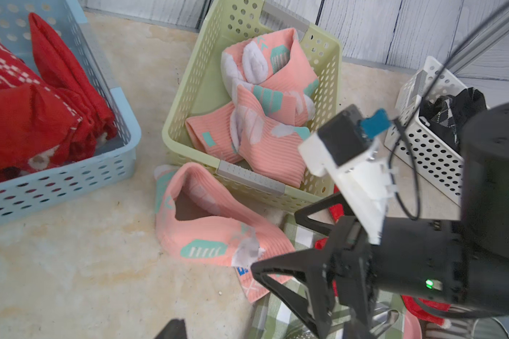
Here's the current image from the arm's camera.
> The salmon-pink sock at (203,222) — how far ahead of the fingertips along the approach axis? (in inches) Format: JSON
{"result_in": 5.1}
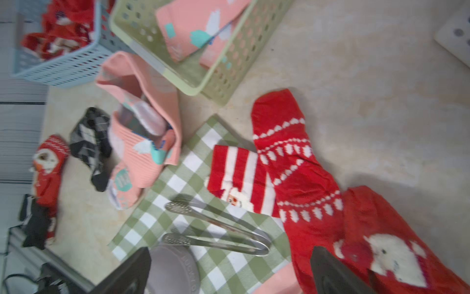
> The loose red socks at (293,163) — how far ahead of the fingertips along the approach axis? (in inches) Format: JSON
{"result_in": 5.1}
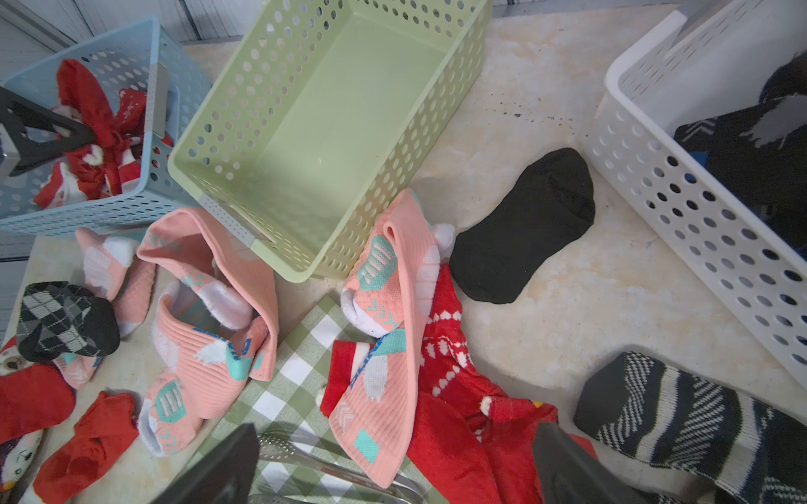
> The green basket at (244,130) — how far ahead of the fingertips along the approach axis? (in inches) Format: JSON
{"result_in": 11.1}
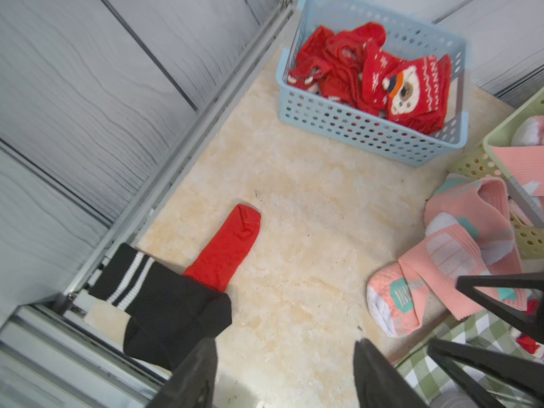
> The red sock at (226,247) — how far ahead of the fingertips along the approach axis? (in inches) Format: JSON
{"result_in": 8.2}
